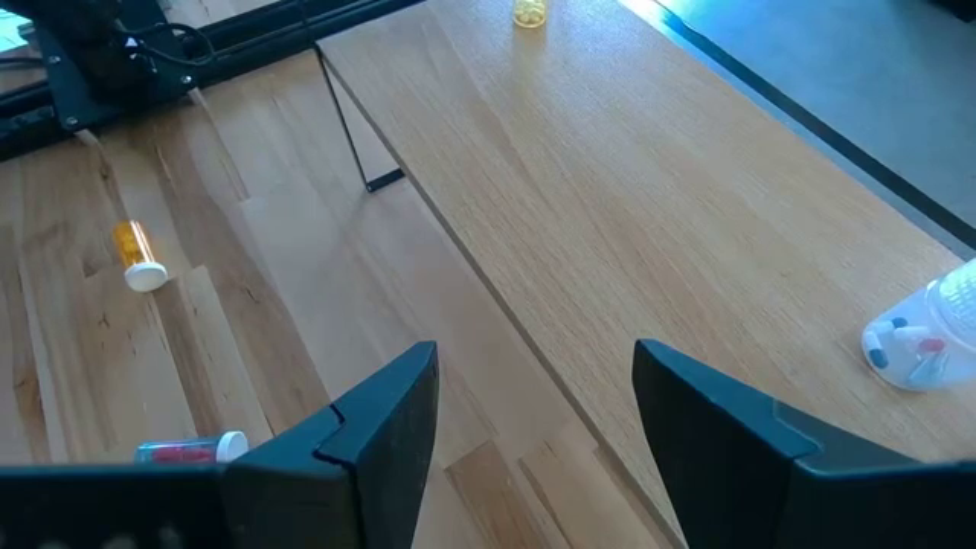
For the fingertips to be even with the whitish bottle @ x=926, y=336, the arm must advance 2.7 inches.
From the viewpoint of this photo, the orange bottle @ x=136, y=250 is 15.3 inches away.
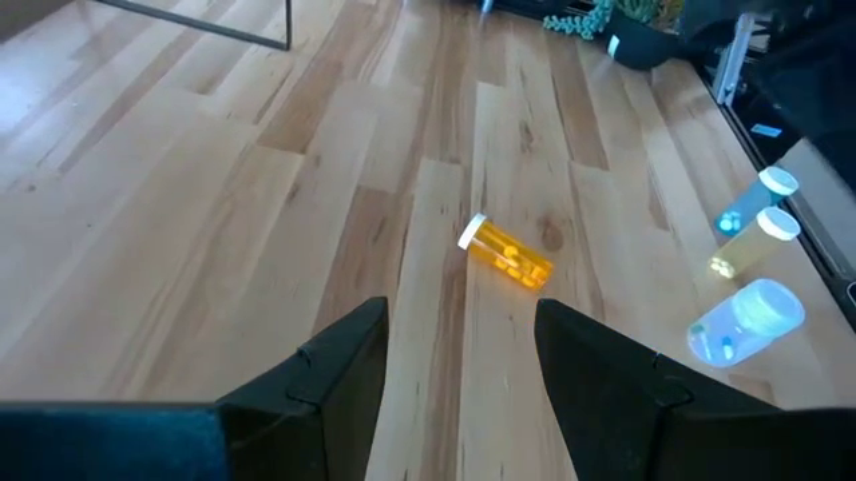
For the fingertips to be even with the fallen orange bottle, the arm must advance 7.1 inches.
